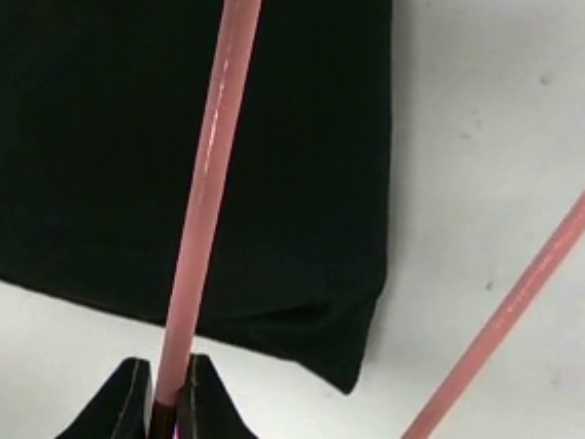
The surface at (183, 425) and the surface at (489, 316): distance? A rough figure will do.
It comes to 17 cm.
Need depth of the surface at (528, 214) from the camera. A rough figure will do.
About 25 cm.
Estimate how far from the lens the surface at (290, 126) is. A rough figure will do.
27 cm.
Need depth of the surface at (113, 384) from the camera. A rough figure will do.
Estimated at 12 cm.
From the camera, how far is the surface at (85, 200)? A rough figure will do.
The depth is 34 cm.
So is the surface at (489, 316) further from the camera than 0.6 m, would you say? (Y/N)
N
